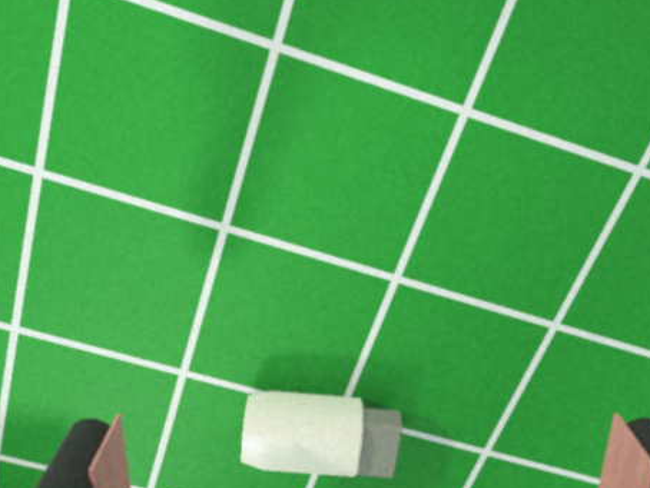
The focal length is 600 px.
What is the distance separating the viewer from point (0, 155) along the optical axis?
0.14m

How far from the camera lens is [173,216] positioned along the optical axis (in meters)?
0.15

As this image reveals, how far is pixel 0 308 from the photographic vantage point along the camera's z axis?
6.24 inches

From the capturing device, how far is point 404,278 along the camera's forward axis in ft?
0.51

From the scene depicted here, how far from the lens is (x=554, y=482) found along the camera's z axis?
0.596ft

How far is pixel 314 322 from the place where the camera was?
160 millimetres

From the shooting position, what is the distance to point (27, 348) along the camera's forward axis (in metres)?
0.16

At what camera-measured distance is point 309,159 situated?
14.2cm

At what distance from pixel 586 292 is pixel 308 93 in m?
0.09

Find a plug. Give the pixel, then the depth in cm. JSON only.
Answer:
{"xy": [319, 435], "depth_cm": 15.6}

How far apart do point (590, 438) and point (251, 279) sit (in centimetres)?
10.9

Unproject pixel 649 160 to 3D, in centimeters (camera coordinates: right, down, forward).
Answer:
(7.7, -2.0, 14.1)

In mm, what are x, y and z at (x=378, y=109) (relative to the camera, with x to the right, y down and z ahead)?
(12, -31, 137)

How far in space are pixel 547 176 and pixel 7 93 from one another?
12.6 centimetres
